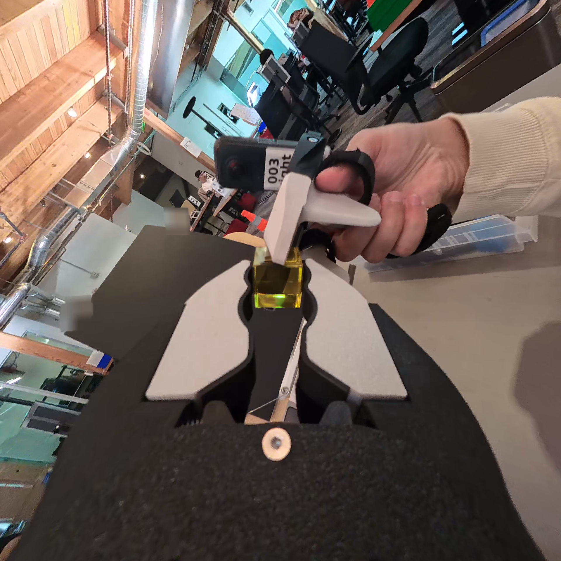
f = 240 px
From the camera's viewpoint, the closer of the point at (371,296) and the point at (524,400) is the point at (524,400).
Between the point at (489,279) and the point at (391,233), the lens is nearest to the point at (391,233).
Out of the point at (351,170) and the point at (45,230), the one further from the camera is the point at (45,230).
